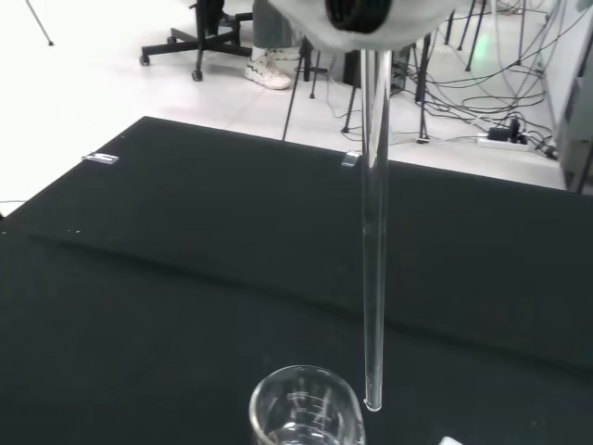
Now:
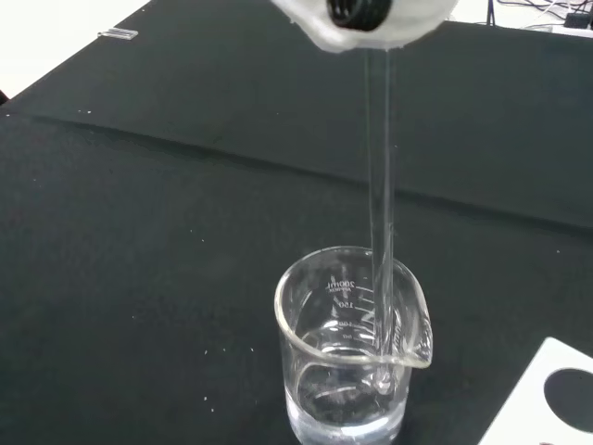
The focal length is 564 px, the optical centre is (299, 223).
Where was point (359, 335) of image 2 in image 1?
[311, 434]
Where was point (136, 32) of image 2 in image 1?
[117, 158]
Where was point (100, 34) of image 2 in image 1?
[84, 158]
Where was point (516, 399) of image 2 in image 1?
out of view
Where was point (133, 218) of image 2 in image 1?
[120, 330]
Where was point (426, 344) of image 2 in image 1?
[360, 442]
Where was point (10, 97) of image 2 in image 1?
[5, 215]
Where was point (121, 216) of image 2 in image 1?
[109, 328]
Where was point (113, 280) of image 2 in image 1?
[104, 386]
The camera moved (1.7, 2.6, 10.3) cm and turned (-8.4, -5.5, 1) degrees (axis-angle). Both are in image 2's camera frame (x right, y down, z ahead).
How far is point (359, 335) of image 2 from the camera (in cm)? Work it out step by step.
In image 1: (311, 434)
Lens distortion: small
With the camera's turn undone = (311, 434) rotated by (8.4, 5.5, -1) degrees = (367, 344)
Parallax in y = 344 - 335 = 9 px, too small to triangulate
Depth by eye ~ 30.6 cm
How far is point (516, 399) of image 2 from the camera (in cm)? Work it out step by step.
In image 1: out of view, so can't triangulate
Depth by eye ~ 23.3 cm
